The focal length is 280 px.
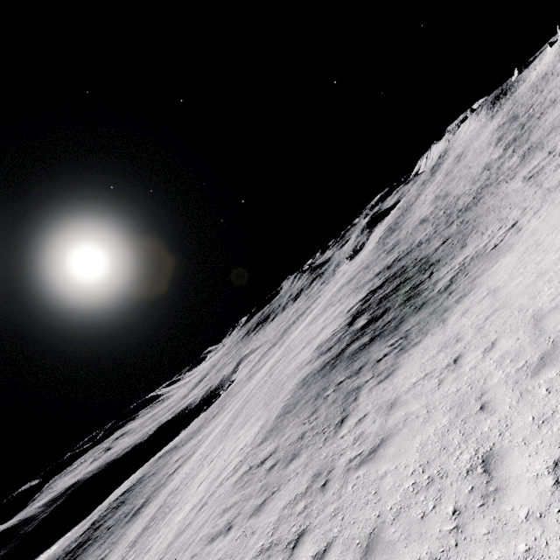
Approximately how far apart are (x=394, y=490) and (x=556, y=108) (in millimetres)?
53040

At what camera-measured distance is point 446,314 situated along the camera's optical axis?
1212 centimetres

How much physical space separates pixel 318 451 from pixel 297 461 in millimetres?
1013

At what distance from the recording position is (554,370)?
180 inches

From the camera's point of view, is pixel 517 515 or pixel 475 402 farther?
pixel 475 402

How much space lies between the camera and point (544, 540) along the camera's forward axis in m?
2.75

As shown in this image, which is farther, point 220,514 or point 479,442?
point 220,514

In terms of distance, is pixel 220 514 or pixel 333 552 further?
pixel 220 514

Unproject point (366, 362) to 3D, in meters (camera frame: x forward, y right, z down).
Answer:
(13.29, 4.09, 3.92)

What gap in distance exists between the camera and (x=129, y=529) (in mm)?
34938

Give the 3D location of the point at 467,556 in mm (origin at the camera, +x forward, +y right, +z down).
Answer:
(3150, 2112, 3116)

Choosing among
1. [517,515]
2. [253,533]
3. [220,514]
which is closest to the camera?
[517,515]

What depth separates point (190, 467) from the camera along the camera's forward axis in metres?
31.6

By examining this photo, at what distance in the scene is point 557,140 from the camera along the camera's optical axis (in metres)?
27.4

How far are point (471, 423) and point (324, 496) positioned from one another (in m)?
3.70

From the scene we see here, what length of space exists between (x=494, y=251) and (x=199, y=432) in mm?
59540

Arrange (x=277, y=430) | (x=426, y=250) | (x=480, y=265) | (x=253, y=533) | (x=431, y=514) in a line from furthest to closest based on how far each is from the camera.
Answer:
1. (x=426, y=250)
2. (x=480, y=265)
3. (x=277, y=430)
4. (x=253, y=533)
5. (x=431, y=514)

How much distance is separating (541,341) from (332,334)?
59.6ft

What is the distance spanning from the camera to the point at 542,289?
737cm

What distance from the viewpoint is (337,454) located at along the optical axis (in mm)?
7746

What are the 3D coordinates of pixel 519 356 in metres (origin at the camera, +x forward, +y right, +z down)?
(5.64, 4.82, 1.54)

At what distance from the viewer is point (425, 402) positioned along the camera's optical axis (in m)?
6.96

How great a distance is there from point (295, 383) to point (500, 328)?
13143 millimetres
